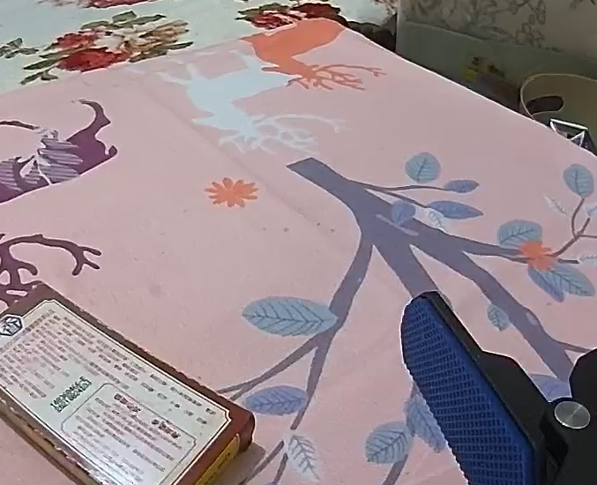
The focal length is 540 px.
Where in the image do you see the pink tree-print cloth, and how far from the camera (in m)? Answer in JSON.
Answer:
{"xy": [292, 233], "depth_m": 0.328}

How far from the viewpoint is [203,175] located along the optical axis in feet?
1.203

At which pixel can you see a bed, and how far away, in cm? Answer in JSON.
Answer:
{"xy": [64, 4], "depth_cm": 87.9}

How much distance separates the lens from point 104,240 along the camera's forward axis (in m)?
0.307

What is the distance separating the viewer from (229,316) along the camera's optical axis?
0.900 feet

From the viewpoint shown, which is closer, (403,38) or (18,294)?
(18,294)

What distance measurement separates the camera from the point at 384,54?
0.565 meters

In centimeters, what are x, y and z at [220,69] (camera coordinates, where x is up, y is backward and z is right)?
(17.4, -52.3, -7.7)

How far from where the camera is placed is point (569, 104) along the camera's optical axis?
598 mm

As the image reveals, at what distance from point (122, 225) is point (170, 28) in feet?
1.806

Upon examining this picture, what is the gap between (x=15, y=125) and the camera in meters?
0.413

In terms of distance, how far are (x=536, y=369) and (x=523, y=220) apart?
12.4 cm

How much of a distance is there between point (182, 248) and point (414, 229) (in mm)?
143

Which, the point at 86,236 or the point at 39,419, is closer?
the point at 39,419

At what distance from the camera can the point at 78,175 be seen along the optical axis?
0.355 meters

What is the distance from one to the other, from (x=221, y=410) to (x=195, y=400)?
0.037ft

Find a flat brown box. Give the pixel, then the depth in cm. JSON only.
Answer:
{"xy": [107, 402], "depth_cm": 19.8}

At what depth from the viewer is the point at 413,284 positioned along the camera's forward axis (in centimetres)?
30.3

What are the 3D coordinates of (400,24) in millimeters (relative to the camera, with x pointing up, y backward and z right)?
(321, -766, 165)

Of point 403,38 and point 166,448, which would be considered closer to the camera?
point 166,448
